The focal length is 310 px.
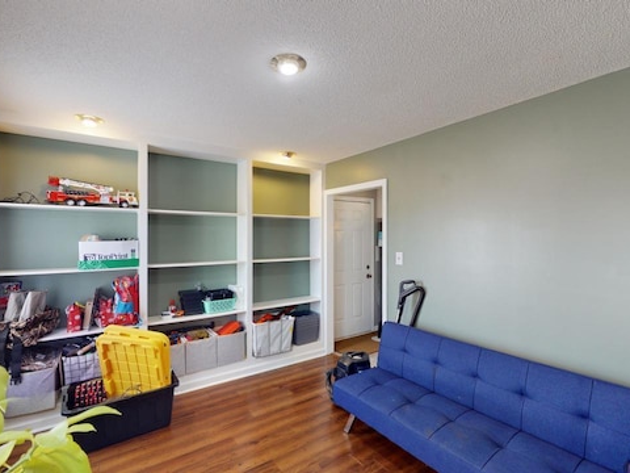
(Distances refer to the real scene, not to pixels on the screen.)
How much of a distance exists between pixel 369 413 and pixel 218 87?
232 centimetres

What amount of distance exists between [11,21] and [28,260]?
1.96 metres

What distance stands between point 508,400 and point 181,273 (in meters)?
2.95

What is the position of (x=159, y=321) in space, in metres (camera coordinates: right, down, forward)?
(-1.48, 0.80, 2.89)

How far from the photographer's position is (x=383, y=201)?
322 centimetres

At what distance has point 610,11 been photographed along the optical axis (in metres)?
1.38

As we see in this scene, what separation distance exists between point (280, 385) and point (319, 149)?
96.1 inches

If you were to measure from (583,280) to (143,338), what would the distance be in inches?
118

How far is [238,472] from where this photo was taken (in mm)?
1947

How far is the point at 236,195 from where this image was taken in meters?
3.60

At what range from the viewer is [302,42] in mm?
1506

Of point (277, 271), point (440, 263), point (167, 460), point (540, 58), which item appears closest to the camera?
point (540, 58)

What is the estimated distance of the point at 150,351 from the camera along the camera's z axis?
2312mm

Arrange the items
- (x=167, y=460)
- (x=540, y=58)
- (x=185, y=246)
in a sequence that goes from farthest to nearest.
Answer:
1. (x=185, y=246)
2. (x=167, y=460)
3. (x=540, y=58)

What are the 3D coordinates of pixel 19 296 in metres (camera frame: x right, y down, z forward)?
(-2.30, 0.46, 2.30)

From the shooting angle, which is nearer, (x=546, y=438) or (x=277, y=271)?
(x=546, y=438)

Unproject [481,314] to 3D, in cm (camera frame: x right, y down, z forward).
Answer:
(126, 60, 246)

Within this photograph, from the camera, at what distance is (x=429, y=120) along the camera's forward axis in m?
2.55

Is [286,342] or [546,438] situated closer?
[546,438]

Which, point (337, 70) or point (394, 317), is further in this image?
point (394, 317)

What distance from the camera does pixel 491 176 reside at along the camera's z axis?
241 centimetres

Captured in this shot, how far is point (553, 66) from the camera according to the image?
1793 mm

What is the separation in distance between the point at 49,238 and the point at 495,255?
11.9 feet
